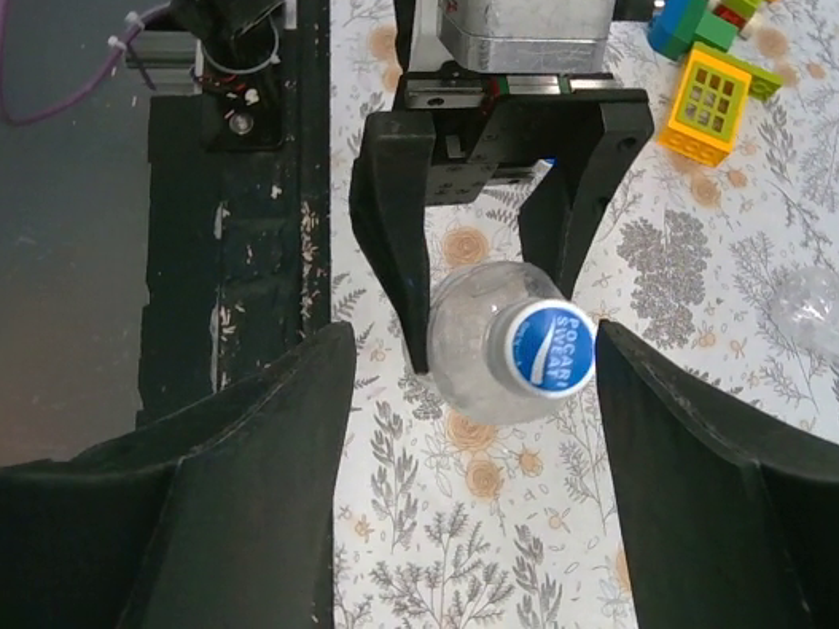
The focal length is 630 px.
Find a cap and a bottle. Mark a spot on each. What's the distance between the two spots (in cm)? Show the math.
Cap: pixel (550, 335), depth ≈ 18.1 cm
Bottle: pixel (510, 346), depth ≈ 18.5 cm
Difference in the image plane ≈ 1.2 cm
Depth difference = 18.5 − 18.1 = 0.4 cm
Straight-line distance = √(difference in the image plane² + depth difference²) = √(1.2² + 0.4²) = 1.3 cm
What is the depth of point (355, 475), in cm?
47.1
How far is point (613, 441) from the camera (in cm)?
12.5
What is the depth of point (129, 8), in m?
0.56
